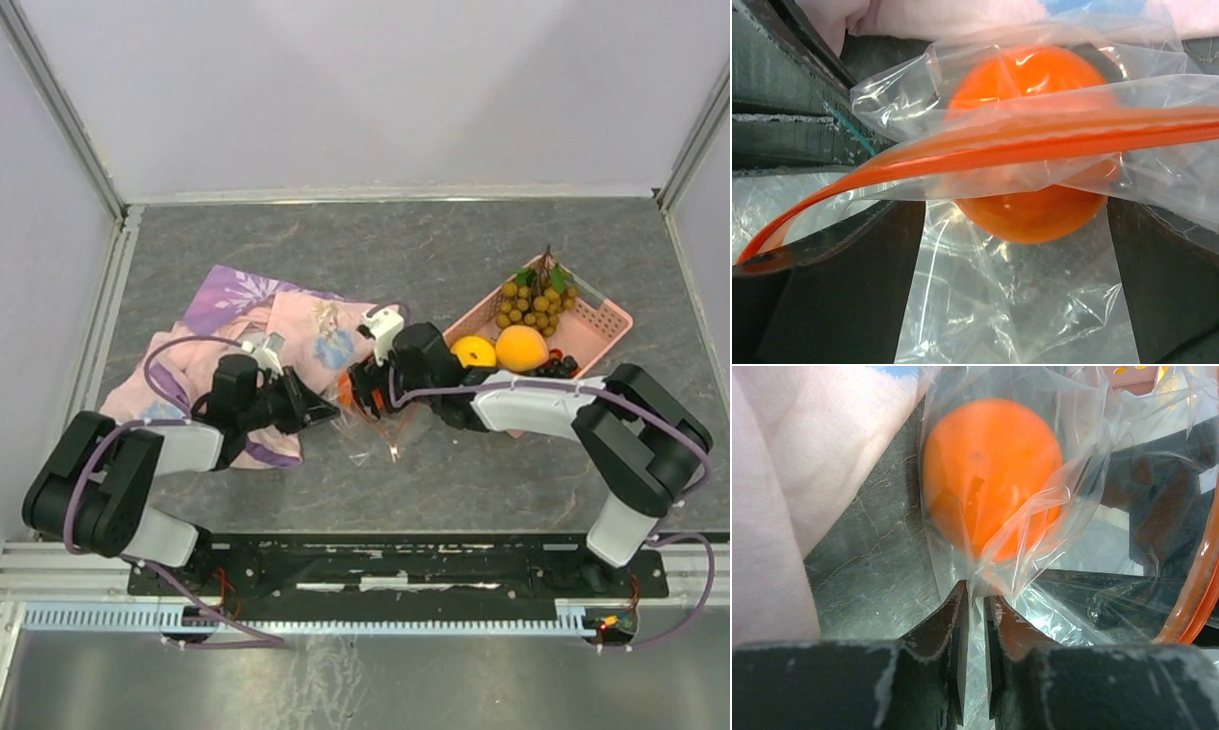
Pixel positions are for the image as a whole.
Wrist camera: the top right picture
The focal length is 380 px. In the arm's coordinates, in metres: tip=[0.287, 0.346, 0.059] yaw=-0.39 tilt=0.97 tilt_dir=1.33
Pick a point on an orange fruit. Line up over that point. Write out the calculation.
Orange fruit: at (1024, 84)
Where the gripper would land: (1015, 185)
Error right in the picture ≈ 0.006 m
Error up in the picture ≈ 0.038 m
Picture right, in the arm's axes = (cos(yaw), sin(yaw)) = (cos(-0.39), sin(-0.39)) = (0.925, -0.380)
Picture up, in the arm's axes = (-sin(yaw), cos(yaw)) = (0.380, 0.925)
Move = error right × picture right + error up × picture up = 0.006 × (0.925, -0.380) + 0.038 × (0.380, 0.925) = (0.020, 0.033) m
Target = tip + move = (0.287, 0.346) + (0.020, 0.033) = (0.307, 0.379) m
Length of the move = √(0.020² + 0.033²) = 0.039 m
Lined up already (within 0.02 m)? 0.039 ≥ 0.02, so no
